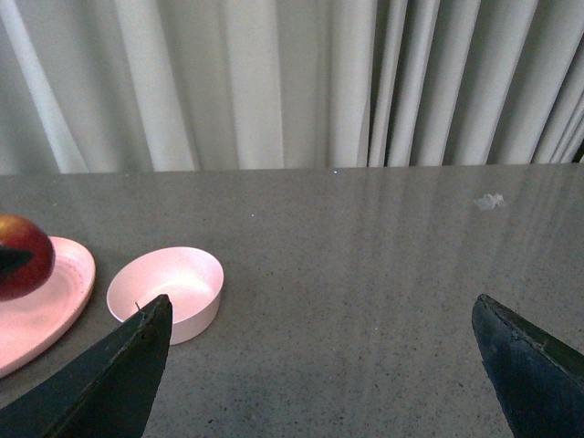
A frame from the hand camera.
whats the distance gripper tips -> the plate at column 35, row 318
Answer: Approximately 42.0 centimetres
Right or left: which way to slide the gripper toward the bowl at column 183, row 273?
Answer: Left
How far ahead of the fingertips, along the gripper's axis, is the bowl at column 183, row 273?
Answer: Approximately 27.3 centimetres
